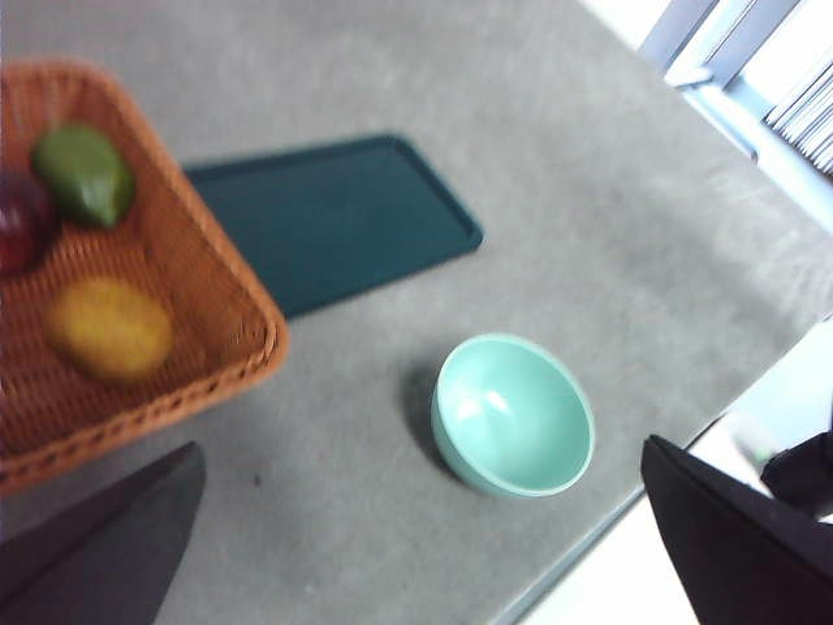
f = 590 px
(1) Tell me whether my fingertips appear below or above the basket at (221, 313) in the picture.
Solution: Below
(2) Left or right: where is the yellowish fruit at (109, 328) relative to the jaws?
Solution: Left
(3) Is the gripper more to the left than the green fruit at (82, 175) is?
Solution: No
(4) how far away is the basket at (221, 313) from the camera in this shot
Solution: 384 millimetres
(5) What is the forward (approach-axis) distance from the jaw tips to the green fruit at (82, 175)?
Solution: 283 millimetres
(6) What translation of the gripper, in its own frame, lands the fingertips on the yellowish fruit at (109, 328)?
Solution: Left by 178 millimetres, down by 54 millimetres and forward by 204 millimetres
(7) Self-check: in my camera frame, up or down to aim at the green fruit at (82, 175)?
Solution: Up
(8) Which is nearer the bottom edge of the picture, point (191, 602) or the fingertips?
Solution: Point (191, 602)
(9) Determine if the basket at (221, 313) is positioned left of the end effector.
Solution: Yes
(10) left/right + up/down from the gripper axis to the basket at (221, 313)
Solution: Left by 134 millimetres and down by 63 millimetres
